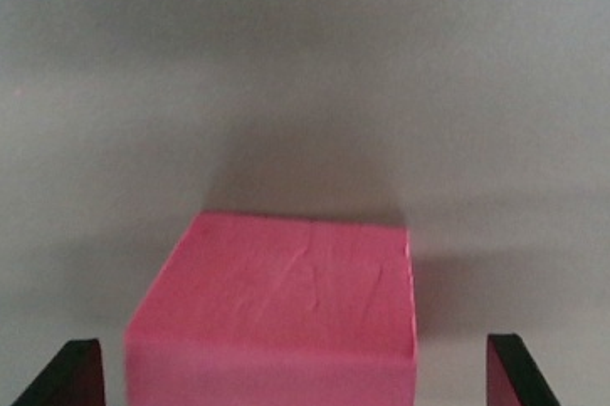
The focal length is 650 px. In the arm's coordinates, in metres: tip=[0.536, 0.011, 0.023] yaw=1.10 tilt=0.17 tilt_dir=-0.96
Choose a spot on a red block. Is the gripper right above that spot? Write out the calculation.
Red block: at (273, 331)
Going straight down, the gripper lands at: (295, 348)
Offset right in the picture ~ -0.001 m
Offset up in the picture ~ 0.020 m
Picture right, in the arm's axes = (cos(yaw), sin(yaw)) = (cos(1.10), sin(1.10)) = (0.454, 0.891)
Picture up, in the arm's axes = (-sin(yaw), cos(yaw)) = (-0.891, 0.454)
Move = offset right * picture right + offset up * picture up = -0.001 * (0.454, 0.891) + 0.020 * (-0.891, 0.454) = (-0.018, 0.008) m
Goal = tip + move = (0.536, 0.011) + (-0.018, 0.008) = (0.518, 0.019) m
Distance to move = sqrt((-0.018)**2 + 0.008**2) = 0.01970 m
Lined up (within 0.02 m)? 0.01970 < 0.02, so yes
